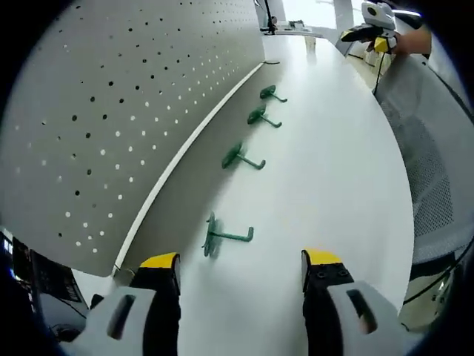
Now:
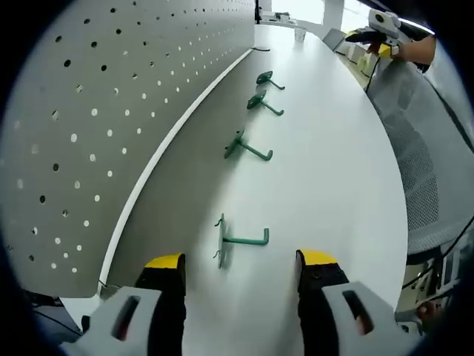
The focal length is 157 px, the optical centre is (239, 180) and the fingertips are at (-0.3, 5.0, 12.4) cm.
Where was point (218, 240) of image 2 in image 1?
[206, 233]
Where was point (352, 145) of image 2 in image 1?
[352, 151]
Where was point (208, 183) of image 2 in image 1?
[207, 189]
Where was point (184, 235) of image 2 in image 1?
[183, 231]
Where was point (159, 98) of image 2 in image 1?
[170, 119]
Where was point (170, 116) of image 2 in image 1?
[181, 135]
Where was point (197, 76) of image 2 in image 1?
[204, 98]
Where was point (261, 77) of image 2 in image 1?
[263, 92]
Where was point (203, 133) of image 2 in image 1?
[208, 148]
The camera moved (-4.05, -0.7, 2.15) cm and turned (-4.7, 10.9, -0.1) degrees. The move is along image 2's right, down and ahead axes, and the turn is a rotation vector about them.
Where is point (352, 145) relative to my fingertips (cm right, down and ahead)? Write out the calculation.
Same point in image 1: (352, 151)
Lens distortion: too large to triangulate
Depth by eye ≈ 17.6 cm
Right of the camera ≈ 16.1 cm
Down from the camera ≈ -5.0 cm
Offset = (right, down, depth) - fingertips = (16.1, -5.0, 17.6) - (-0.3, 5.0, 12.4) = (16.4, -10.0, 5.2) cm
Between the fingers? no
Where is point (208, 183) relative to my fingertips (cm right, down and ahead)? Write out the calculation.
Same point in image 1: (207, 189)
Lens distortion: small
Without the rotation = (207, 189) rotated by (4.7, -10.9, 0.1) degrees = (174, 176)
Shift in x = 174 - 208 = -34 px
Pixels from centre = 174 - 239 = -65 px
Depth = (focal length · move right - pixels from centre · move ahead) / shift = (157 · (-4.05) - (-65) · 2.15) / (-34) = (-635.85 - (-139.75)) / (-34) = -496.1 / (-34) = 14.6 cm
Right of the camera = (x - centre x) · depth / focal length = (208 - 239) · 14.6 / 157 = -2.9 cm
Down from the camera = (y - centre y) · depth / focal length = (183 - 180) · 14.6 / 157 = 0.3 cm
Offset = (right, down, depth) - fingertips = (-2.9, 0.3, 14.6) - (-0.3, 5.0, 12.4) = (-2.6, -4.7, 2.2) cm
Between the fingers? no
